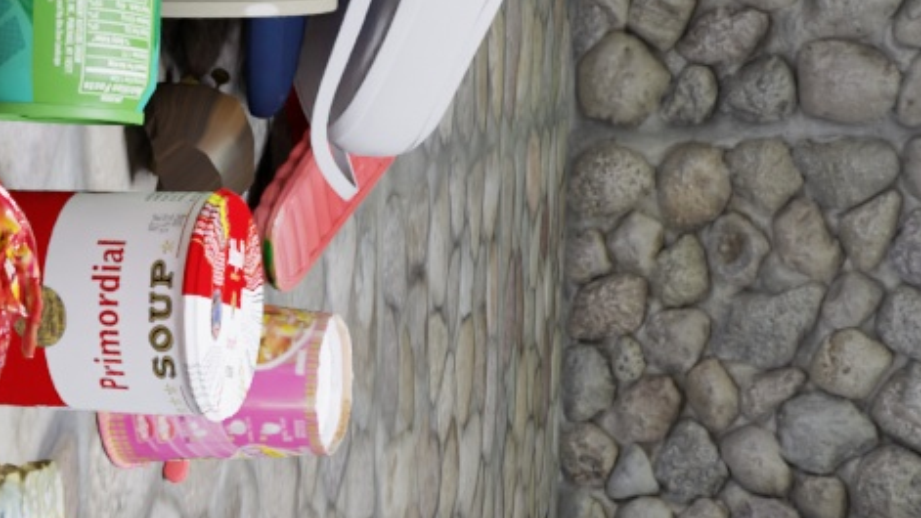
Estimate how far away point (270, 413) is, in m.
0.845
